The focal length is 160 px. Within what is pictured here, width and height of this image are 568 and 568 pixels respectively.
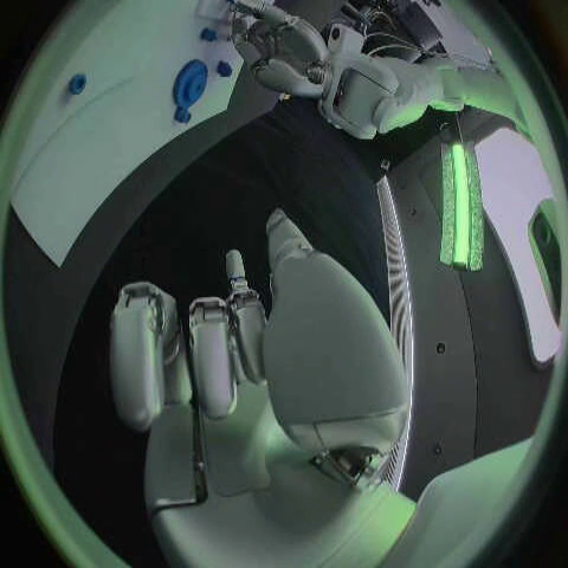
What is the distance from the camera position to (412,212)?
1.480m

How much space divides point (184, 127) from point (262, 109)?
0.435 m

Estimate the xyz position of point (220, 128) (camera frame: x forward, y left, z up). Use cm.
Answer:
(32.9, 15.5, 32.9)

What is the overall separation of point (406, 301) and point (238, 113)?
1.630m

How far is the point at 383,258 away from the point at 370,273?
47.5 centimetres

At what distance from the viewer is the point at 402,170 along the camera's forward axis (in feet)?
5.984

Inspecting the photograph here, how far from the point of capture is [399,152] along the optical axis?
1.833 metres

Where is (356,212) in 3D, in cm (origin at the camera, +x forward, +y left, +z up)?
(138.2, -74.5, 55.6)

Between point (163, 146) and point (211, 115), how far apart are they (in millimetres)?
122

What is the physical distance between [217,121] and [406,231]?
202.6cm

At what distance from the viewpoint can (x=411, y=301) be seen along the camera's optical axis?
3.803 feet

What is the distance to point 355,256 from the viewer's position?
1.142 meters

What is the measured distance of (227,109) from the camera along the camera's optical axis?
0.958ft

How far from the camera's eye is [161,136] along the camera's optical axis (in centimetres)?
16.4

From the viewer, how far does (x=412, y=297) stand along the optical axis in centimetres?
116.4

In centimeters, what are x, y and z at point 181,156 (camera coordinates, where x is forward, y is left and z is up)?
(25.9, 20.6, 21.5)

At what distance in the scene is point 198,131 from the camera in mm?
254
